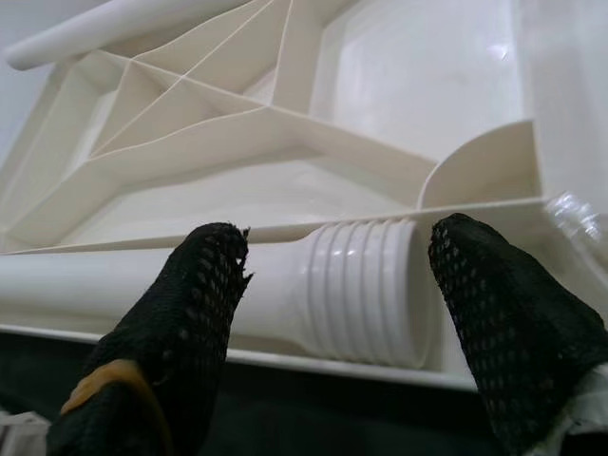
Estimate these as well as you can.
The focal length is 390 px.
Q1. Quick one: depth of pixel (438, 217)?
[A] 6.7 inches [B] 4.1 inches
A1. B

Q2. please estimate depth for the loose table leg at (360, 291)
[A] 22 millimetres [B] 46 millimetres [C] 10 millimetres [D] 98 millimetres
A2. D

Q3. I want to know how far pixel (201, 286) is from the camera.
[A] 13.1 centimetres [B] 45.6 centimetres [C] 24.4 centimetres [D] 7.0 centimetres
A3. D

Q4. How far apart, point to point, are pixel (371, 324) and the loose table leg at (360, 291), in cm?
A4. 0.9 centimetres

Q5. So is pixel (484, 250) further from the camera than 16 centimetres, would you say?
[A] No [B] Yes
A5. A

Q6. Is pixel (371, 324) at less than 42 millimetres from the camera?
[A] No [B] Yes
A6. A

